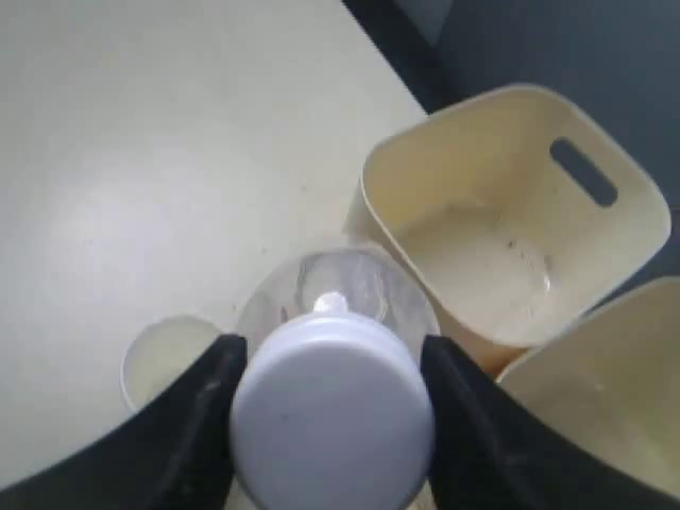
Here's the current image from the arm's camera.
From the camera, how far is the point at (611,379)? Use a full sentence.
The camera is separated from the point at (611,379) by 47 centimeters.
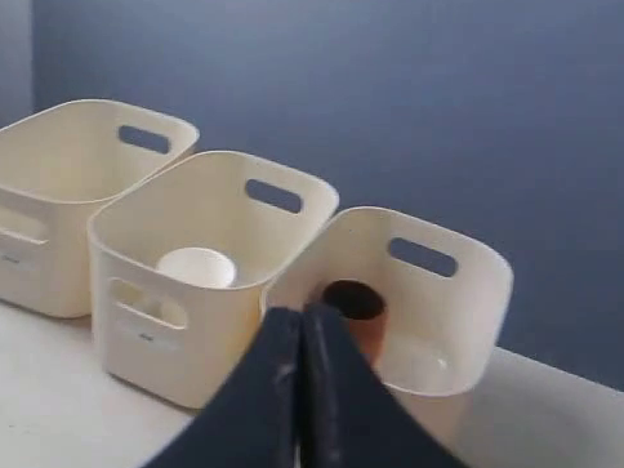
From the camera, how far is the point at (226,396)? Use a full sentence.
The camera is separated from the point at (226,396) by 9 centimeters.
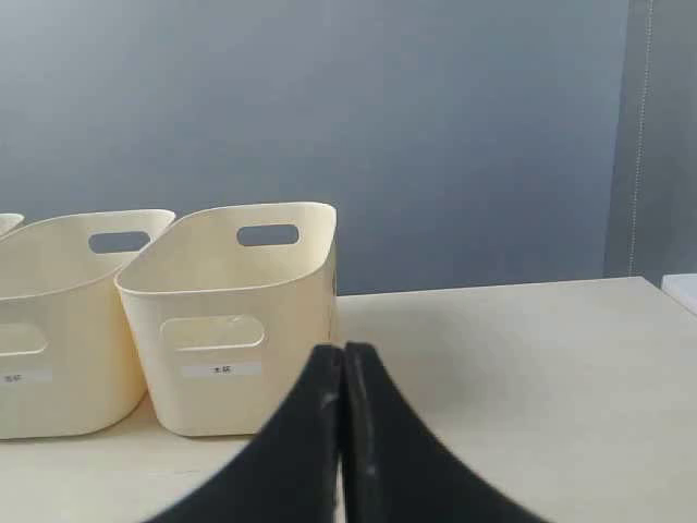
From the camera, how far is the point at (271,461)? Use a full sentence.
The camera is separated from the point at (271,461) by 7 centimeters.
